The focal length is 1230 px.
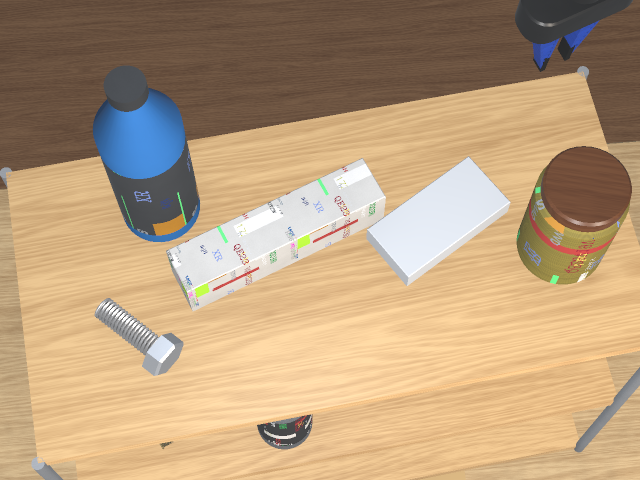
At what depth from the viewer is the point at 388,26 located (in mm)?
2277

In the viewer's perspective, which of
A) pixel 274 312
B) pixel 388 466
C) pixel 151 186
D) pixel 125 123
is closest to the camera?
pixel 125 123

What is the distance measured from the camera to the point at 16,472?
135.1 centimetres

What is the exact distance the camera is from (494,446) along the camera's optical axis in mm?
1349

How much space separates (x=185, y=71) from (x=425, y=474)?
1.12 metres

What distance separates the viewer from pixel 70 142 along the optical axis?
2.19m

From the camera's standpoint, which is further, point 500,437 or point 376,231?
point 500,437

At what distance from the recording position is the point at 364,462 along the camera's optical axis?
4.406ft

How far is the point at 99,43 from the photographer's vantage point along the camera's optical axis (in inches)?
89.12

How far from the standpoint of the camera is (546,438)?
135.3 centimetres

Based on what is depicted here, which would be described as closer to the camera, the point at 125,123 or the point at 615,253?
the point at 125,123

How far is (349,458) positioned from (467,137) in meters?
0.44

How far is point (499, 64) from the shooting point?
7.368ft

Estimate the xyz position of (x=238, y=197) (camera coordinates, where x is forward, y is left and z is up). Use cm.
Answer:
(105.4, 7.0, 3.7)

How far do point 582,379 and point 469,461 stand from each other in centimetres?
21.1

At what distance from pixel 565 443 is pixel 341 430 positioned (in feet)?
1.03

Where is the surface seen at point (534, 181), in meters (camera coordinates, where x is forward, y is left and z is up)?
(1.059, -0.185, 0.051)
